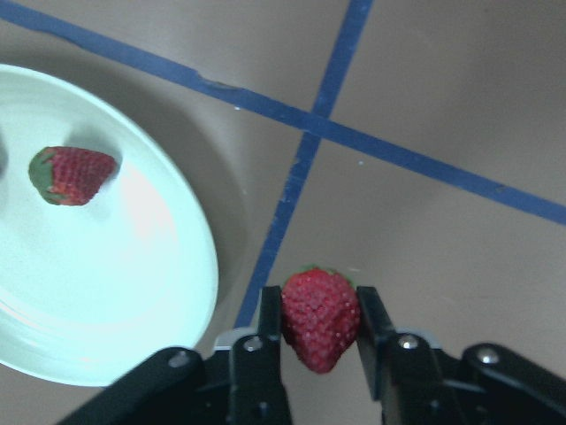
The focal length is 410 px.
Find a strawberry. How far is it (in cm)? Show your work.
Location: (319, 300)
Edges: (319, 268), (322, 373)
Span in pixels = √((322 − 319)² + (373 − 268)²) = 105 px
Physical span ≈ 3.6 cm
Distance = focal length × physical span ÷ span in pixels = 410 × 3.6 ÷ 105 = 14.1 cm
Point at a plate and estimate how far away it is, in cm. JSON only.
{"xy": [109, 279], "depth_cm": 25.2}
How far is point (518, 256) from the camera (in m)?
0.230
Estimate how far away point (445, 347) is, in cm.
26.2
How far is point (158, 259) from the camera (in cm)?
24.1
